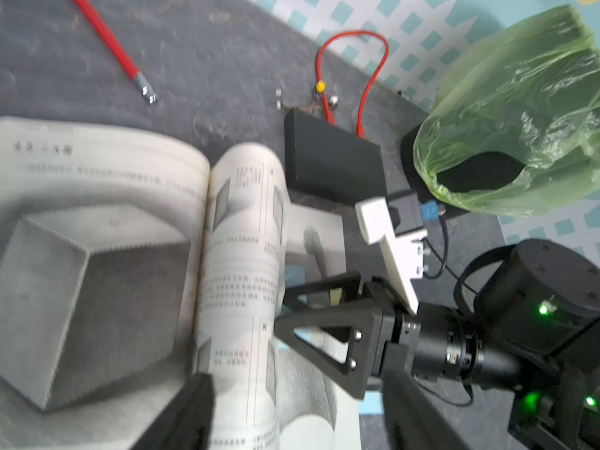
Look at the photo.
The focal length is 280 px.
In this wrist-cam shot, is the page near [249, 202] on the left or the right side of the fingers?
[a] left [b] right
[a] left

What forward advance puts the fingertips level with the page near [249, 202]?
[a] 0.070 m [b] 0.137 m
[b] 0.137 m

In the wrist cam view, is the page near [249, 202] up or down from where the gripper points, and by how much (metres)?
0.010 m up.

